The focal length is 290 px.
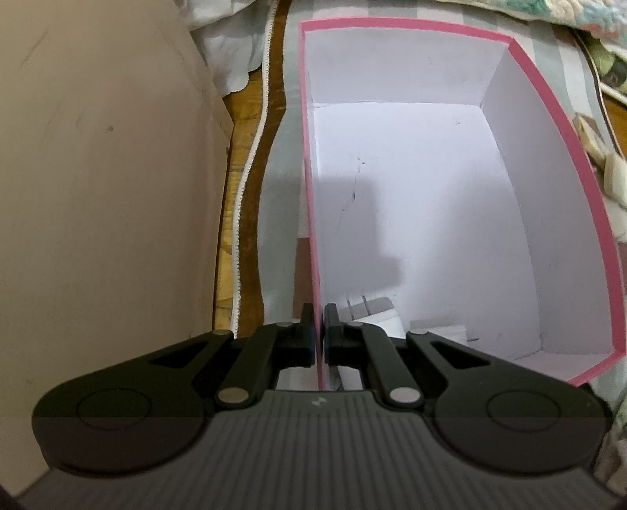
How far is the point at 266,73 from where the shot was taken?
306 mm

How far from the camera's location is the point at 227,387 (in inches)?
2.41

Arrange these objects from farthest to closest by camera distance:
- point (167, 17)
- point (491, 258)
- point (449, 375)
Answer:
point (491, 258) → point (167, 17) → point (449, 375)

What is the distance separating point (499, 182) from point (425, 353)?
0.251 meters

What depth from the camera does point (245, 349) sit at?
0.081 metres

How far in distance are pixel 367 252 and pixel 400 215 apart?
45 mm

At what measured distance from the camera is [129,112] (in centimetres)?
13.0

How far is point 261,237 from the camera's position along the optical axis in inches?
10.05

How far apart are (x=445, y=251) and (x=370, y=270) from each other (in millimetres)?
69

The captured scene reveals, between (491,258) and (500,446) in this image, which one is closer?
(500,446)

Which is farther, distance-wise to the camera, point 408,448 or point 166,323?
point 166,323

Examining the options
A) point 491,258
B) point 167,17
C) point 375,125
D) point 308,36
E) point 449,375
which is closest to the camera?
point 449,375

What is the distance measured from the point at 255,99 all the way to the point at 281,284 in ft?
0.723

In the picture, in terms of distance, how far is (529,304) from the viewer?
214 mm

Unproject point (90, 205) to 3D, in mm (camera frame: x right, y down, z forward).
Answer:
(-109, -17, 108)

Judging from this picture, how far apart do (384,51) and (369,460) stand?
0.285 metres

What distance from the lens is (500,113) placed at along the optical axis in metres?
0.243

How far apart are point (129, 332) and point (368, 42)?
0.282 metres

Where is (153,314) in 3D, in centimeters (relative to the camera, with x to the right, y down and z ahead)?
(-10.3, 4.5, 15.7)

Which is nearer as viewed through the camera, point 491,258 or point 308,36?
point 308,36

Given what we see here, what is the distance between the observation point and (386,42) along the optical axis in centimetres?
21.1

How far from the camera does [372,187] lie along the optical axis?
0.259 metres

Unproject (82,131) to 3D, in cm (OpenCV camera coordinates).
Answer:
(-11.0, -5.2, 9.6)
